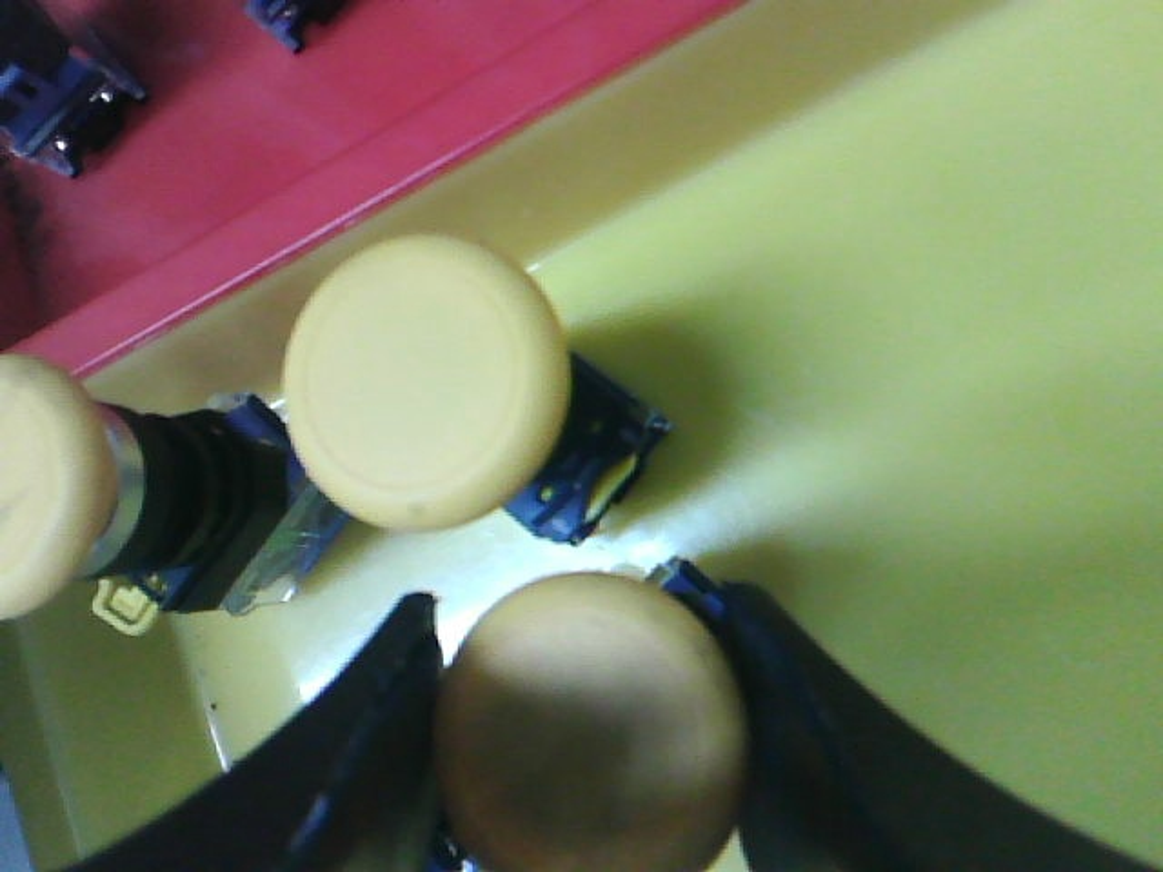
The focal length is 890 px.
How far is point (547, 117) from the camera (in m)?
0.165
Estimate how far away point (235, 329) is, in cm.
18.6
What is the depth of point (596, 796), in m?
0.093
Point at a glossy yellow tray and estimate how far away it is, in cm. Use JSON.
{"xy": [854, 231], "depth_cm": 17.8}
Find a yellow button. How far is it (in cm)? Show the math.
Position in the image: (426, 371)
Edges: (426, 237), (426, 527)
Apparent size = 527 - 237 = 290 px
Actual size ≈ 3.7 cm
Distance from the camera = focal length × actual size / apparent size = 890 × 3.7 / 290 = 11.4 cm
